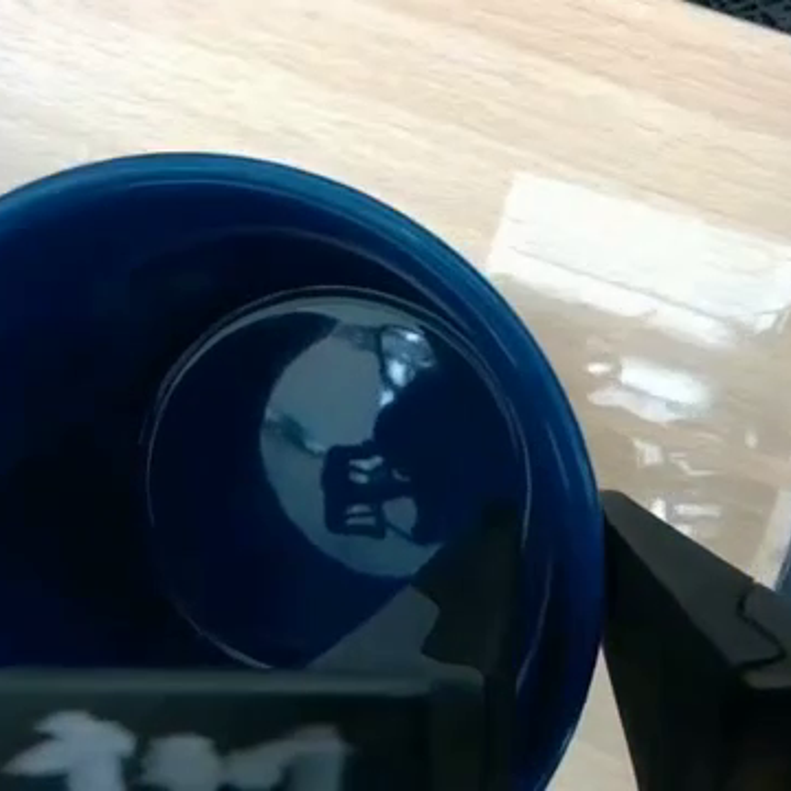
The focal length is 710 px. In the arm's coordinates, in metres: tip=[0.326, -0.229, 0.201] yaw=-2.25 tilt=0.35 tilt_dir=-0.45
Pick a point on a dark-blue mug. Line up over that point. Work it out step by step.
Dark-blue mug: at (174, 508)
Spot straight below the gripper: (555, 514)
Error right in the image ≈ -0.077 m
Error up in the image ≈ -0.005 m
Image right, in the arm's axes = (cos(yaw), sin(yaw)) = (cos(-2.25), sin(-2.25)) = (-0.628, -0.778)
Image up, in the arm's axes = (-sin(yaw), cos(yaw)) = (0.778, -0.628)
Move = error right × image right + error up × image up = -0.077 × (-0.628, -0.778) + (-0.005) × (0.778, -0.628) = (0.044, 0.063) m
Target = tip + move = (0.326, -0.229) + (0.044, 0.063) = (0.370, -0.166) m
Distance to move = √(0.044² + 0.063²) = 0.077 m
Lined up before moving (within 0.02 m)? 0.077 ≥ 0.02, so no
